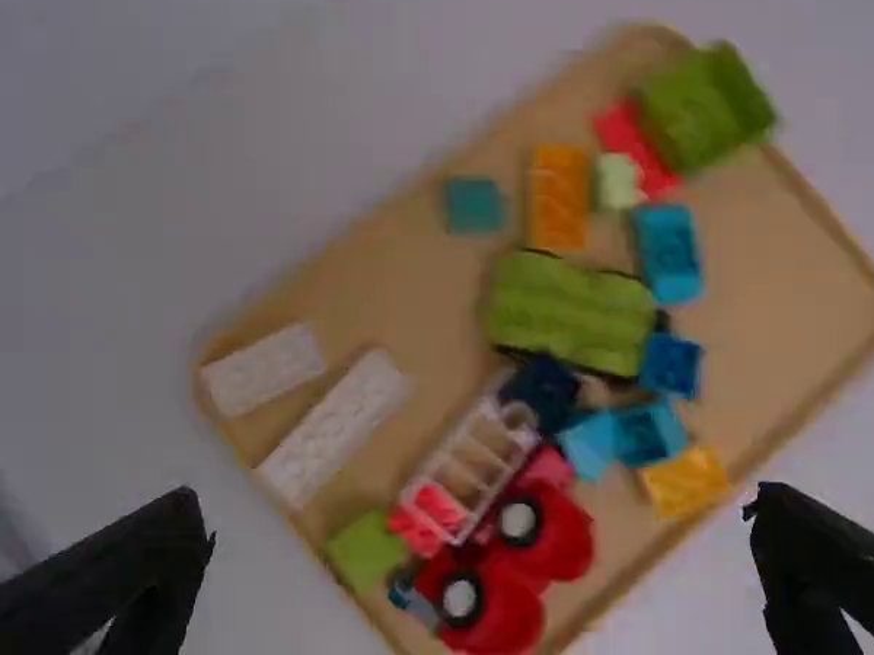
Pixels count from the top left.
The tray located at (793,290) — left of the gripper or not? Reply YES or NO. NO
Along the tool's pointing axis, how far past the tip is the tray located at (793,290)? About 272 mm.
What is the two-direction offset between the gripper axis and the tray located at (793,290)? Right: 207 mm; down: 79 mm.
